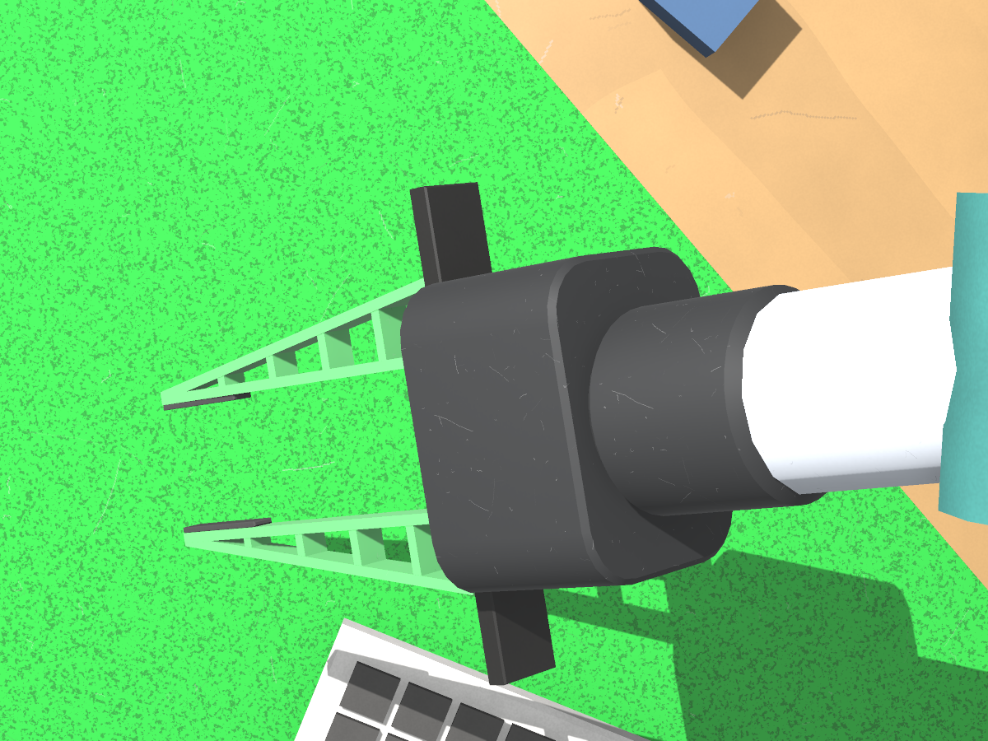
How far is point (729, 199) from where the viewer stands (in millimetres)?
716

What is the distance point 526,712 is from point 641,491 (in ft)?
0.852

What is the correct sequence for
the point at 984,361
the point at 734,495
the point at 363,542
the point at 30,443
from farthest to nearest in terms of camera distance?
1. the point at 30,443
2. the point at 363,542
3. the point at 734,495
4. the point at 984,361

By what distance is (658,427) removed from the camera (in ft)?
1.513

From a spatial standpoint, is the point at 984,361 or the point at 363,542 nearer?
the point at 984,361

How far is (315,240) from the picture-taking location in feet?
2.354

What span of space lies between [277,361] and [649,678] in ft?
0.728

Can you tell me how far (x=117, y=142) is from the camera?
0.715 m

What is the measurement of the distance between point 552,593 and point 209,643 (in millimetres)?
120

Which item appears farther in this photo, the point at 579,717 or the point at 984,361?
the point at 579,717

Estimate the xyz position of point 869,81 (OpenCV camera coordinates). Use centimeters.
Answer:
(12.7, -9.8, 71.2)

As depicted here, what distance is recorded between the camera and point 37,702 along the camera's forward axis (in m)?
0.732

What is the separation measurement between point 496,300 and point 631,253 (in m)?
0.036

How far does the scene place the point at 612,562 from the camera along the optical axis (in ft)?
1.570

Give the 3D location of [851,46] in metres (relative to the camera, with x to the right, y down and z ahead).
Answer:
(0.121, -0.109, 0.711)

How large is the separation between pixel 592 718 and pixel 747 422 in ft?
0.987

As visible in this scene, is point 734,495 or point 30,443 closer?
point 734,495

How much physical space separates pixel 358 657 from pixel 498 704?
1.98 inches

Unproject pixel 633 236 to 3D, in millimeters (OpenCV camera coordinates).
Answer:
(48, -46, 717)

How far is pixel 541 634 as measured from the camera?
0.533 meters

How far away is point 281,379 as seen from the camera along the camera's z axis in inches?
22.49

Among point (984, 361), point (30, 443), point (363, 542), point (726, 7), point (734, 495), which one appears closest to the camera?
point (984, 361)

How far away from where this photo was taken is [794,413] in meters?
0.440
